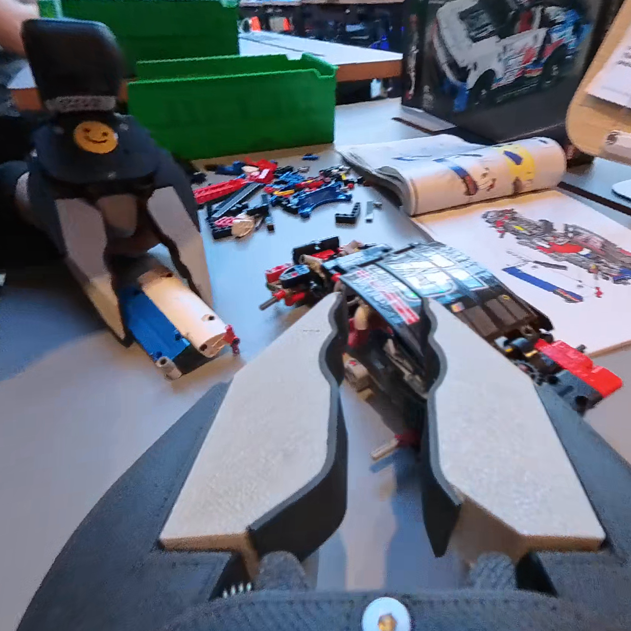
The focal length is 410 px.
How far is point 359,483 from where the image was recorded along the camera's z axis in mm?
204

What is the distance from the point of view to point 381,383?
0.234 meters

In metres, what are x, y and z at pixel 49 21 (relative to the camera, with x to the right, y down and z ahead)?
(-0.135, -0.154, 0.258)

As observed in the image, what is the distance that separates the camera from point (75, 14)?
0.725 m

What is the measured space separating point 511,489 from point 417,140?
0.691m

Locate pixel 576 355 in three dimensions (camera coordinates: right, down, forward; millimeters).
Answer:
(134, 21, 189)

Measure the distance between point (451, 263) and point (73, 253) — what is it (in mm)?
249

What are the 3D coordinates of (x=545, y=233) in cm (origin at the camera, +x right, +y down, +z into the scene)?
(22.8, -8.0, 37.5)

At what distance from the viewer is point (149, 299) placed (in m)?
0.324

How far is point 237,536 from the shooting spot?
0.210ft

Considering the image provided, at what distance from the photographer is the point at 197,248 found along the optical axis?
338mm

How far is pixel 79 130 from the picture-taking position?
1.090ft

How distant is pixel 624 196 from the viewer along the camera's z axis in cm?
43.6

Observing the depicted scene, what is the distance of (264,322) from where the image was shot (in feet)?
1.062

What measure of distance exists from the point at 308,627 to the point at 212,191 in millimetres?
529
